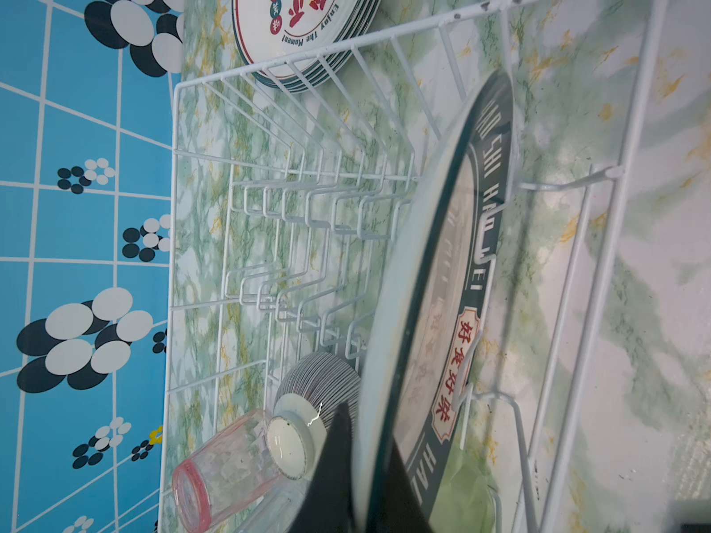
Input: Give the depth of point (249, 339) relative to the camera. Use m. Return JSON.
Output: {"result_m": 0.424}
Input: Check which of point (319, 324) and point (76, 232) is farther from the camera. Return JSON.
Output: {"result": "point (76, 232)"}
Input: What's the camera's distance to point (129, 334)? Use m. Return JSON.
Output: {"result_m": 0.561}
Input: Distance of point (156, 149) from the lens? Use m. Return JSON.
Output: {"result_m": 0.516}
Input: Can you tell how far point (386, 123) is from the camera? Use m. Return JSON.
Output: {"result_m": 0.274}
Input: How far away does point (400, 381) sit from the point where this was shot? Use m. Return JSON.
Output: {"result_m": 0.062}
